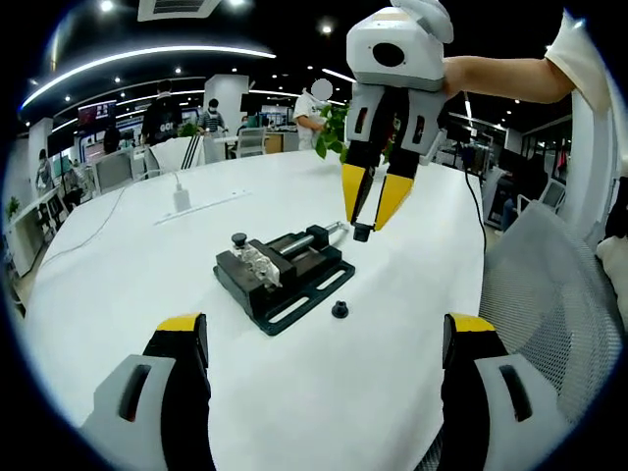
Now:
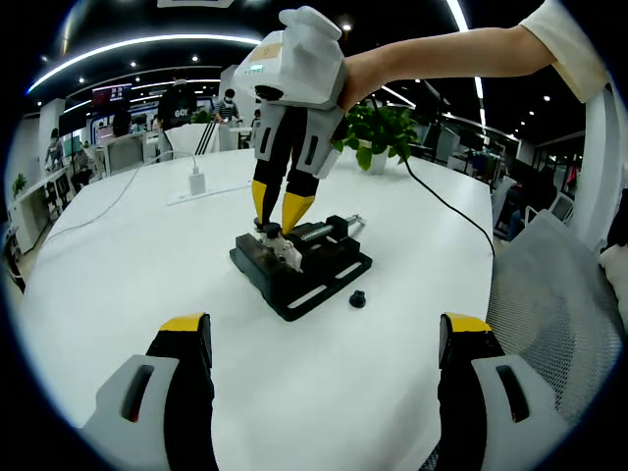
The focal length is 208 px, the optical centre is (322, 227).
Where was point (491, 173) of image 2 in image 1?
[480, 164]
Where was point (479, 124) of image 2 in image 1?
[465, 116]
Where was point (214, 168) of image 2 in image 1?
[198, 183]
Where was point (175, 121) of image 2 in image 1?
[160, 136]
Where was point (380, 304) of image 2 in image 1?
[363, 313]
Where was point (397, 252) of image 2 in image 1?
[382, 257]
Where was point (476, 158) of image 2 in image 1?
[464, 150]
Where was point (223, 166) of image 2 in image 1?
[206, 180]
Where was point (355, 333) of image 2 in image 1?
[338, 344]
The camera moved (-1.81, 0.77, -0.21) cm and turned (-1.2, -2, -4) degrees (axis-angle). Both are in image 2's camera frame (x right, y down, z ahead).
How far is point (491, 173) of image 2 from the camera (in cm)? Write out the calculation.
Match in image 1: (480, 164)
Lens distortion: too large to triangulate
Estimated depth ≈ 350.1 cm
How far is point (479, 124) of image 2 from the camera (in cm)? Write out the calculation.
Match in image 1: (465, 116)
Lens distortion: too large to triangulate
Estimated depth ≈ 381.5 cm
